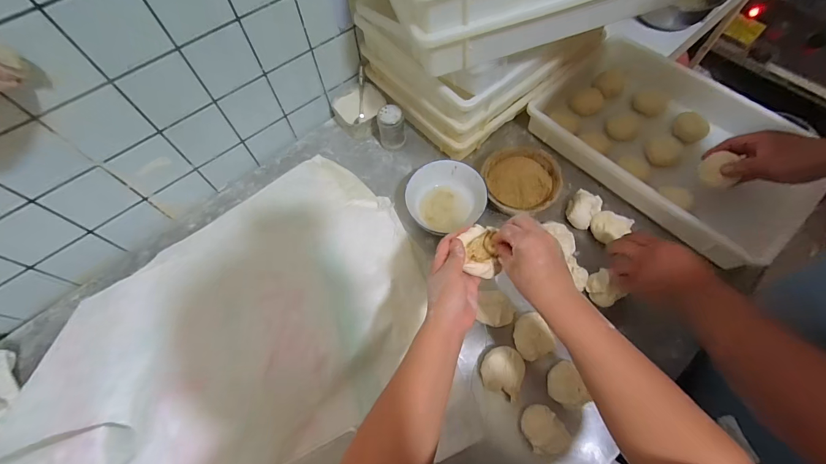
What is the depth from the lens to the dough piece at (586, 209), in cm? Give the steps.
Opposite edges: (598, 195), (574, 228)
Actual span parallel to the image plane ~ 7.3 cm
Span in pixels = sqrt((598 - 574)**2 + (228 - 195)**2) = 41 px
Focal length ~ 350 px
Distance = focal length * actual span / span in pixels = 350 * 7.3 / 41 = 62.3 cm
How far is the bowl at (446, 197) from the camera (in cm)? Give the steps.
Opposite edges: (404, 197), (487, 197)
Actual span parallel to the image plane ~ 15.4 cm
Span in pixels = 487 - 404 = 83 px
Distance = focal length * actual span / span in pixels = 350 * 15.4 / 83 = 64.9 cm
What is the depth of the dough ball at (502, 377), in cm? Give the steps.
Opposite edges: (512, 347), (492, 391)
Actual span parallel to the image plane ~ 7.4 cm
Span in pixels = sqrt((512 - 492)**2 + (391 - 347)**2) = 48 px
Distance = focal length * actual span / span in pixels = 350 * 7.4 / 48 = 54.0 cm
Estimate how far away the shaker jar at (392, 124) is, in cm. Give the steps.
Opposite edges: (388, 103), (394, 149)
Actual span parallel to the image plane ~ 9.3 cm
Span in pixels = sqrt((394 - 388)**2 + (149 - 103)**2) = 46 px
Distance = focal length * actual span / span in pixels = 350 * 9.3 / 46 = 70.8 cm
